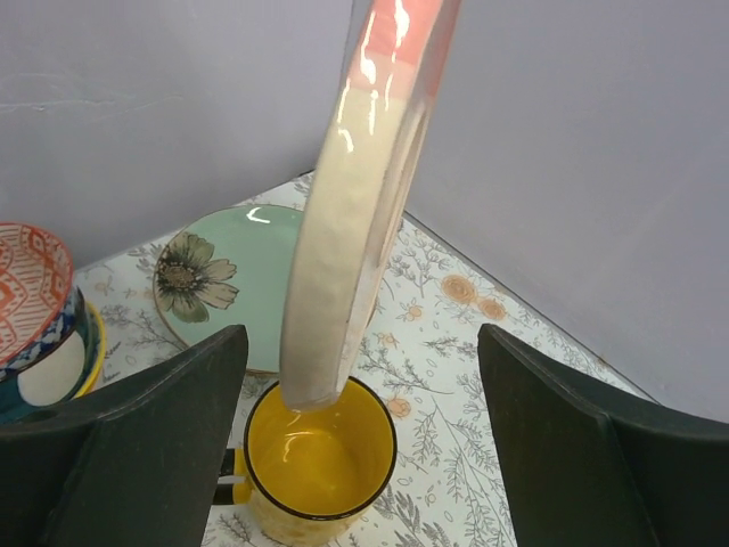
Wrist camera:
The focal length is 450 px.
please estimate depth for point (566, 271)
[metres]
0.468 metres

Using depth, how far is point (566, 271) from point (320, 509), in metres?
0.337 metres

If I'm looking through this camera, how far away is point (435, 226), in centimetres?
55.7 centimetres

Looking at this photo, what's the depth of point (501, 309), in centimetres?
47.6 centimetres

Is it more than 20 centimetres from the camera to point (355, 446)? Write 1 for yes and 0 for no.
1

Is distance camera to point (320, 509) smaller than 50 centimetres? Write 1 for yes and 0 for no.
1

